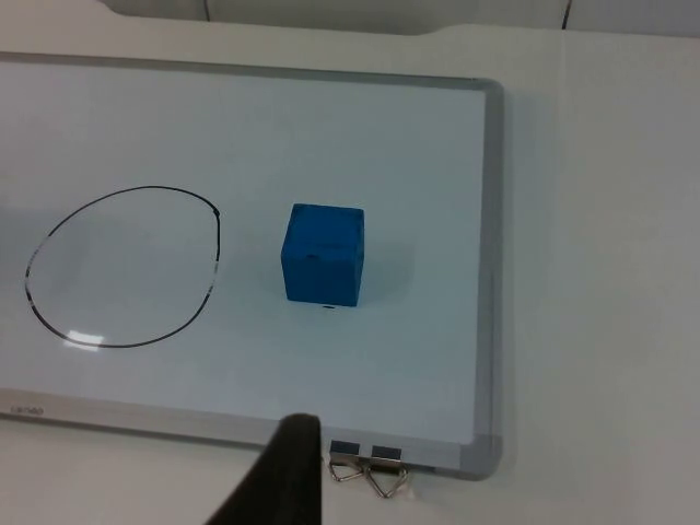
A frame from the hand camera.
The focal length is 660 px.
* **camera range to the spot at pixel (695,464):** 15.3 inches
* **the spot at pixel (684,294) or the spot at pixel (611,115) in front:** The spot at pixel (684,294)
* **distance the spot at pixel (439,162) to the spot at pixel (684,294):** 8.3 inches
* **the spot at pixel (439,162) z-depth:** 22.0 inches
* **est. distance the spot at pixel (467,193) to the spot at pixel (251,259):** 7.1 inches
